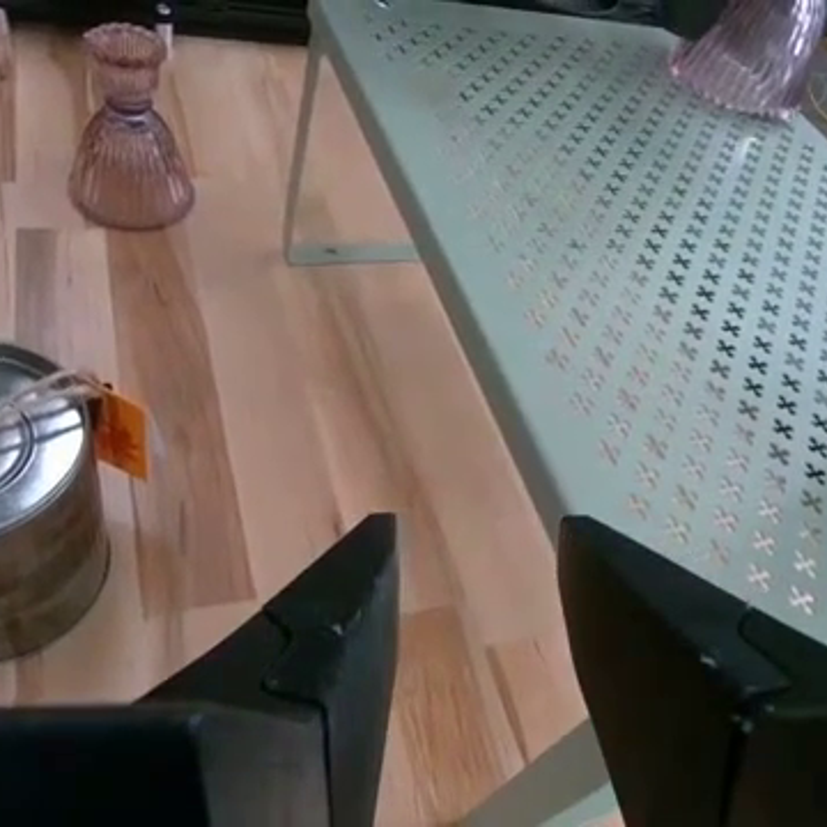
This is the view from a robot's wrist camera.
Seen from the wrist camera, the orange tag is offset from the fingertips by 4.4 in left.
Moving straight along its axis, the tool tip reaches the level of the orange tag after 5.6 in.
